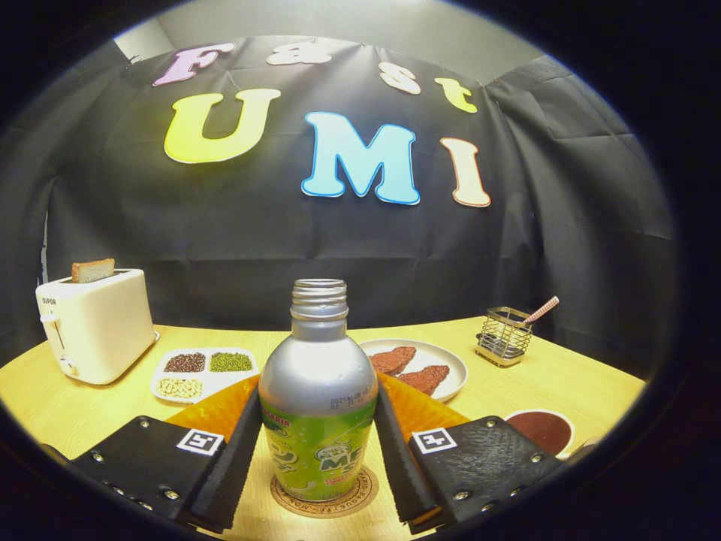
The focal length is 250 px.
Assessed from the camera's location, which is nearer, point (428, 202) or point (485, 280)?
point (428, 202)

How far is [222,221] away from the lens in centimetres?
47.2

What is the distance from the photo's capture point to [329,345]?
11.0 centimetres

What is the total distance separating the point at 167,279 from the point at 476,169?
3.344 feet

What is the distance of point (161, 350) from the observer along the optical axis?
0.307 metres

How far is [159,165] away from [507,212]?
113.3 cm

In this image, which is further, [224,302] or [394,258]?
[394,258]

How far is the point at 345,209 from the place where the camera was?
1.871 feet

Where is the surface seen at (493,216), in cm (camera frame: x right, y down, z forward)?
(48.4, -22.1, 77.8)

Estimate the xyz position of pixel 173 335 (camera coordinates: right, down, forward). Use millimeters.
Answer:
(-376, 152, 378)

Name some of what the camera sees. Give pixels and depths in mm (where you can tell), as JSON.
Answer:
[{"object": "wire holder", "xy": [502, 336]}, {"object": "white toaster", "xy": [95, 323]}, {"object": "orange mat", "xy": [211, 409], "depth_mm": 82}, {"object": "plate", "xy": [444, 361], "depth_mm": 386}, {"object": "round cork coaster", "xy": [324, 509]}, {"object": "silver bottle", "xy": [318, 376], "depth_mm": 98}]

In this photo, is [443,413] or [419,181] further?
[419,181]

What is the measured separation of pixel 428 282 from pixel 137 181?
83.7 centimetres

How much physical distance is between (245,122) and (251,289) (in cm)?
48.8

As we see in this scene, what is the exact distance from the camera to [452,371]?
0.350m

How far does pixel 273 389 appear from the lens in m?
0.097

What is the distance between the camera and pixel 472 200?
73.6cm

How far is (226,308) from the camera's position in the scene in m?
0.493
